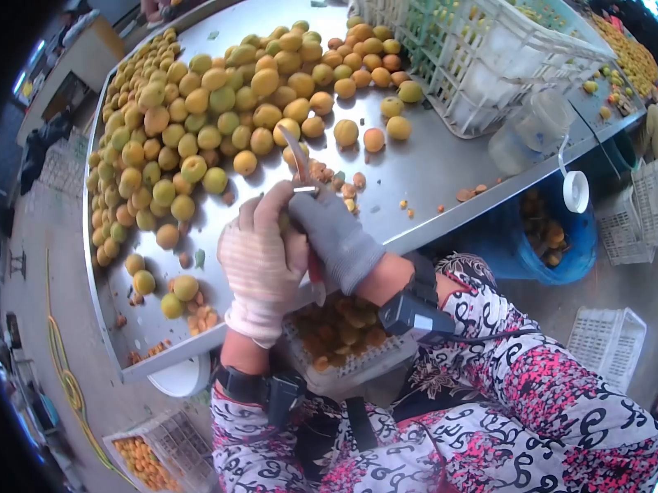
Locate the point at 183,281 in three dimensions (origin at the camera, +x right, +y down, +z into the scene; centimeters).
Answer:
(-23.4, 5.3, 35.0)

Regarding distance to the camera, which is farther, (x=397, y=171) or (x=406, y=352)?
(x=406, y=352)

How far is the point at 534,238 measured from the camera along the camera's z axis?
502 millimetres

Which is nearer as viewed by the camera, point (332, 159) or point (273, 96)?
point (273, 96)

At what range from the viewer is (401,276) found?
0.23m

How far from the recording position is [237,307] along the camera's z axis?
24.5 cm

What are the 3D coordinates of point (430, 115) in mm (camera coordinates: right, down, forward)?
(182, -247, 397)

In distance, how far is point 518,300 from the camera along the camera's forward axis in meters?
0.71

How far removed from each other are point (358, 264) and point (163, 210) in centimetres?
36.4

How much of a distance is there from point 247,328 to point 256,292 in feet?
0.14

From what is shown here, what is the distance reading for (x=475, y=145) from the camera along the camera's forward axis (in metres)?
0.38

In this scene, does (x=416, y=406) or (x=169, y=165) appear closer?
(x=416, y=406)

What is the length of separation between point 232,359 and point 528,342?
30.8 centimetres

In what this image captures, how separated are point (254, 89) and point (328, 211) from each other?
289mm

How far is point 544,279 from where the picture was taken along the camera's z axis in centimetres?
37.1

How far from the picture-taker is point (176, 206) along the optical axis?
1.198 feet

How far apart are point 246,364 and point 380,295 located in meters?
0.16

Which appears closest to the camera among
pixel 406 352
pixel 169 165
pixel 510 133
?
pixel 510 133

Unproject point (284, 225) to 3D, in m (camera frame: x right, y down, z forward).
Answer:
(-0.041, -0.019, 0.231)

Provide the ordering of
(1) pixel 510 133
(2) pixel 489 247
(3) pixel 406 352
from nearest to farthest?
(1) pixel 510 133 → (3) pixel 406 352 → (2) pixel 489 247

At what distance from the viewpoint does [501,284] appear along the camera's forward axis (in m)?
0.73

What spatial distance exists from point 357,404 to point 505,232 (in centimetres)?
45.0

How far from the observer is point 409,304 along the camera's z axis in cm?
19.4
